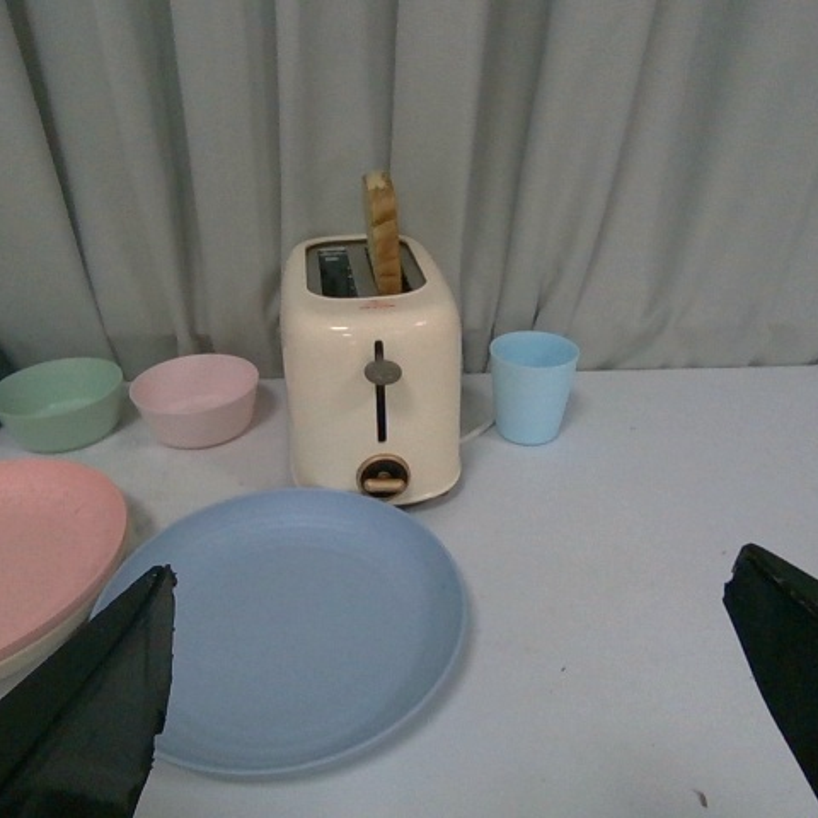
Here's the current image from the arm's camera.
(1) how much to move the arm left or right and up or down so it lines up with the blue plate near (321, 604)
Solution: 4.0 cm left, 26.3 cm down
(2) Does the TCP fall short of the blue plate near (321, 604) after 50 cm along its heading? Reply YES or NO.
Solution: NO
